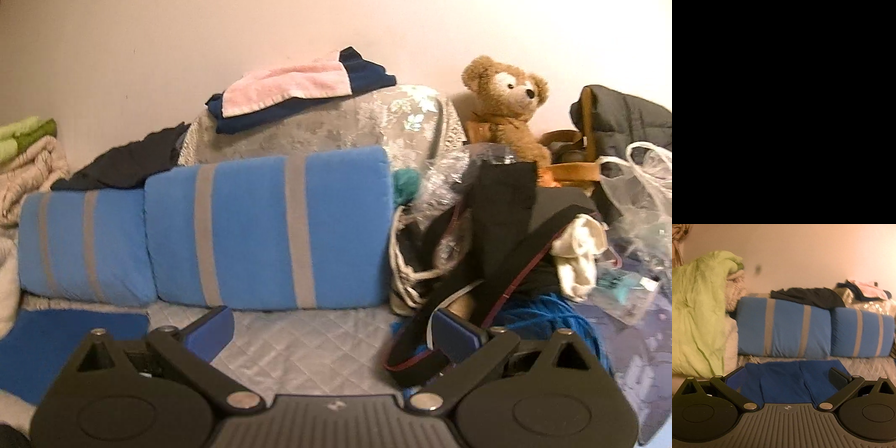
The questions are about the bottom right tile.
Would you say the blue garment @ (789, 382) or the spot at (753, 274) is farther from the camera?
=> The more distant is the spot at (753, 274).
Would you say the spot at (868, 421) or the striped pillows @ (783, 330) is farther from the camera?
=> The more distant is the striped pillows @ (783, 330).
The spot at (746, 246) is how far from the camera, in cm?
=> Depth: 79.1 cm.
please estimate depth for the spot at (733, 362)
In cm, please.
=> Close to 53.9 cm.
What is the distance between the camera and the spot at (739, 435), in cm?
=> It's 3.8 cm away.
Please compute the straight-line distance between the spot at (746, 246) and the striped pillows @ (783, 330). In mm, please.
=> Estimated: 753 mm.
